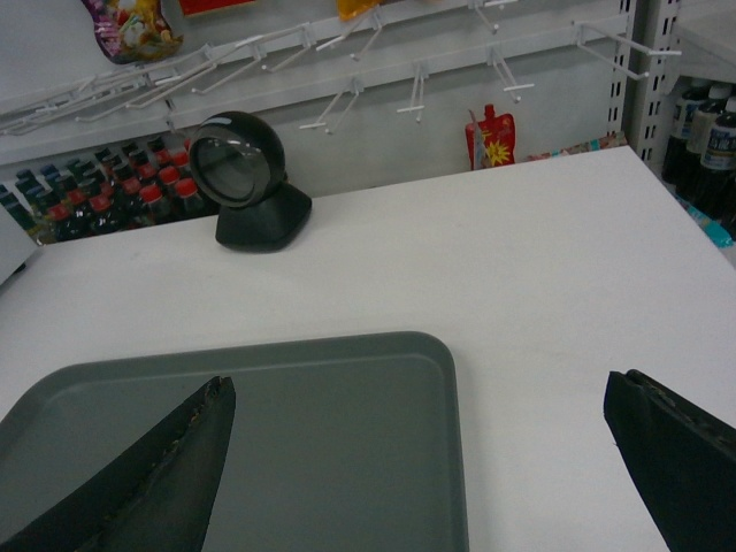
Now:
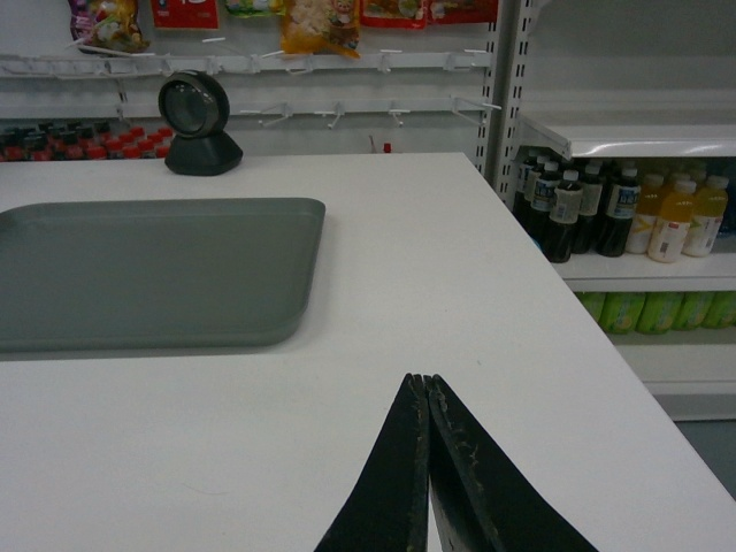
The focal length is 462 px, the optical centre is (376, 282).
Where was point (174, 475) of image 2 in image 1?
out of view
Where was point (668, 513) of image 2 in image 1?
out of view
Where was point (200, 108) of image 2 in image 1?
[245, 165]
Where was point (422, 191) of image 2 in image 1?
[591, 259]
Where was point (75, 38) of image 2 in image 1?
[104, 50]
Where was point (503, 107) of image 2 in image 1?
[650, 23]
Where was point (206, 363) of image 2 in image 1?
out of view
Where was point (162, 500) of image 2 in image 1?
out of view
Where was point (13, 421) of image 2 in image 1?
out of view
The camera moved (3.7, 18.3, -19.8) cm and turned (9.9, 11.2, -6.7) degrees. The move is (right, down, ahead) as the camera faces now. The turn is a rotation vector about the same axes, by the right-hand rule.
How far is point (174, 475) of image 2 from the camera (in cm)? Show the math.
Match in image 1: out of view, so can't triangulate
Estimated depth ≈ 22.7 cm
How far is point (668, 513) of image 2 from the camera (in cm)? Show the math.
Match in image 1: out of view, so can't triangulate
Estimated depth ≈ 21.0 cm
